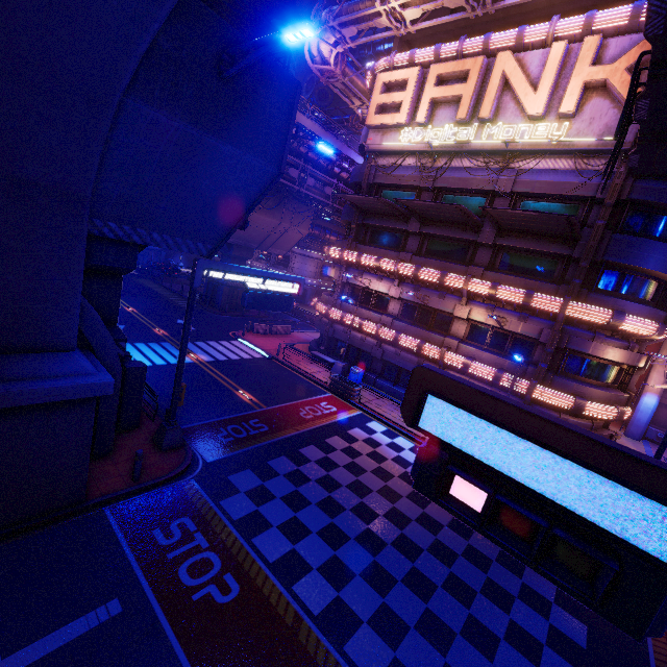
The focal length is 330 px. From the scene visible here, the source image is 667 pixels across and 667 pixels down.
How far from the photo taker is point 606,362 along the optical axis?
1773 cm

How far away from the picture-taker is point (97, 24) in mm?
5324

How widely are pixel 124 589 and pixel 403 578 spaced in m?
7.48

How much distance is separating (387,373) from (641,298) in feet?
49.8

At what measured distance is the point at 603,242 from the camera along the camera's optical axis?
16.7m

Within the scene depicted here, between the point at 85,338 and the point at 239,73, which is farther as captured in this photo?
the point at 85,338

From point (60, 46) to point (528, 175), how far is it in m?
20.9

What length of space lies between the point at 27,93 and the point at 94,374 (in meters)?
6.05

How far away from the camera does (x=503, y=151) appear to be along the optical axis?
747 inches

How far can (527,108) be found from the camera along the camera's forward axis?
57.0 feet

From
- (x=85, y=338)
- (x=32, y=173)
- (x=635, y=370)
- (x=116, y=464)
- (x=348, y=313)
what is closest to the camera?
(x=32, y=173)

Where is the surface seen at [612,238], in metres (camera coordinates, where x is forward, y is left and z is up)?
(16.58, -13.86, 4.74)

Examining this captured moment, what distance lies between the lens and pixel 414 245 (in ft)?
77.9

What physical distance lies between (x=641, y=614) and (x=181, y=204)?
12855 mm

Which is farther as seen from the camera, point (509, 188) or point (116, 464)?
point (509, 188)

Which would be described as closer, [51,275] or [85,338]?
[51,275]

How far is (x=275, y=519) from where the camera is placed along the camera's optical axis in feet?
36.0

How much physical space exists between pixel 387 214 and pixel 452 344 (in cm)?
1047

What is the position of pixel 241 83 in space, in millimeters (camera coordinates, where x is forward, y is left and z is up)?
(9164, 2534, 6859)

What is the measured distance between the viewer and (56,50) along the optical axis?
5566 millimetres

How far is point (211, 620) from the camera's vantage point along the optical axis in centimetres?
766

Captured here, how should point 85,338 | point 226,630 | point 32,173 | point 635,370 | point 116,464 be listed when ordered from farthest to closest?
point 635,370 > point 116,464 > point 85,338 > point 226,630 > point 32,173

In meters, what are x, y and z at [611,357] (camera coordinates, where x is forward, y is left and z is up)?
(17.17, -14.30, -1.26)
